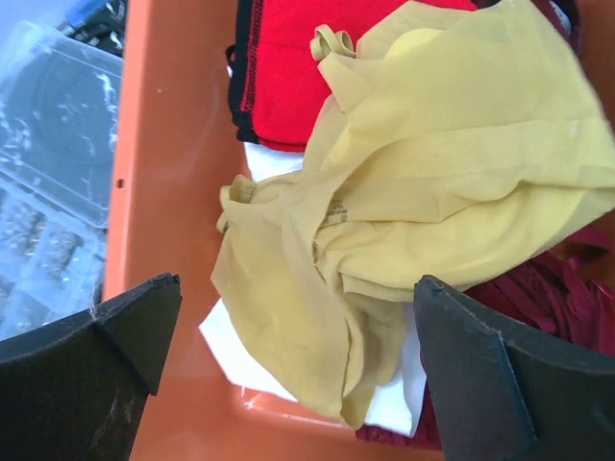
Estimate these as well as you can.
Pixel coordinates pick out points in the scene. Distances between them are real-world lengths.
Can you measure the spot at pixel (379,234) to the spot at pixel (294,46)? 5.4 inches
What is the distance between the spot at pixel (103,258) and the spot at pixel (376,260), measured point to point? 10.8 inches
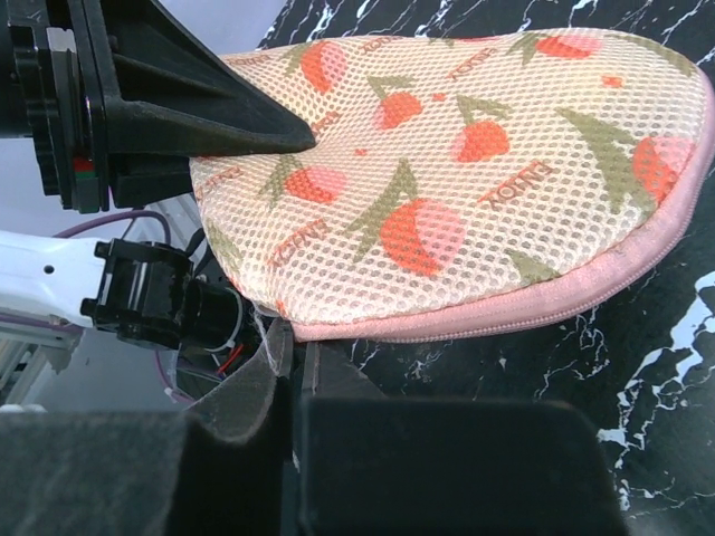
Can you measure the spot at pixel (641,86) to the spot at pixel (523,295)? 3.2 inches
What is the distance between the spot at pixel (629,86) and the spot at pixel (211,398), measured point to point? 6.0 inches
